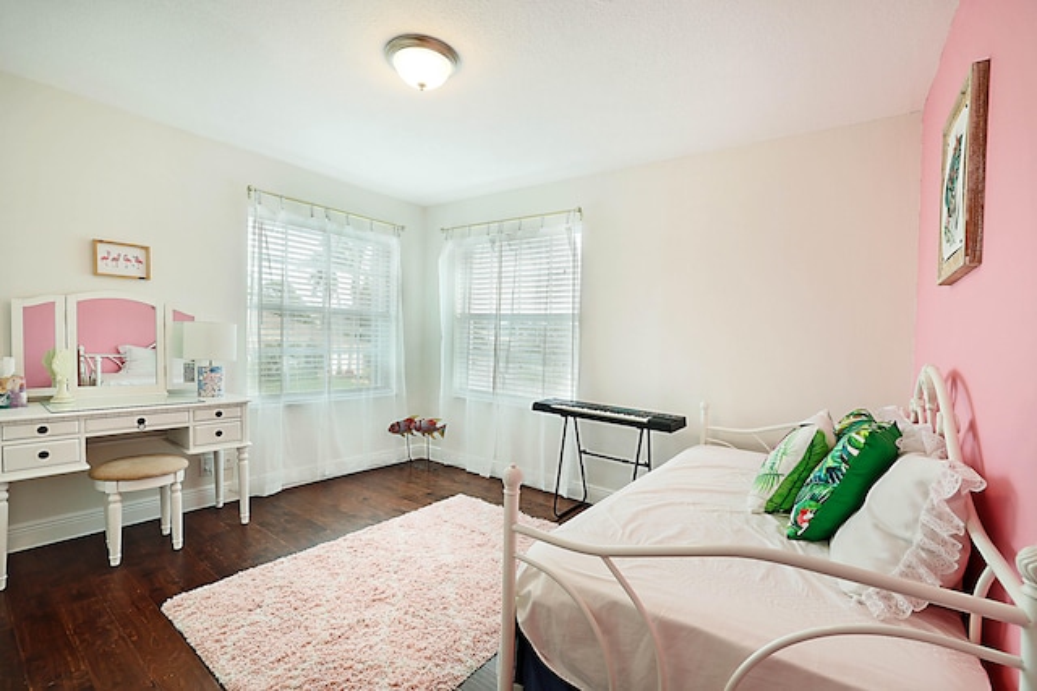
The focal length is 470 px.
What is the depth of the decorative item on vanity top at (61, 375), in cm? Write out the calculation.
Edge pixels: (59, 347), (62, 403)
Physical size ≈ 31.1 cm
Size in the image = √((62 − 59)² + (403 − 347)²) = 56 px
Distance from the camera = focal length × physical size ÷ size in the image = 470 × 31.1 ÷ 56 = 261.0 cm
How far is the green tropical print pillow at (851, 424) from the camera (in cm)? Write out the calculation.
Edge pixels: (834, 433), (872, 415)
Physical size ≈ 17.5 cm
Size in the image = √((872 − 834)² + (433 − 415)²) = 42 px
Distance from the camera = focal length × physical size ÷ size in the image = 470 × 17.5 ÷ 42 = 195.8 cm
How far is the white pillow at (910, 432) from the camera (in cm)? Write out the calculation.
Edge pixels: (873, 411), (947, 456)
Physical size ≈ 27.5 cm
Size in the image = √((947 − 873)² + (456 − 411)²) = 87 px
Distance from the camera = focal length × physical size ÷ size in the image = 470 × 27.5 ÷ 87 = 148.6 cm
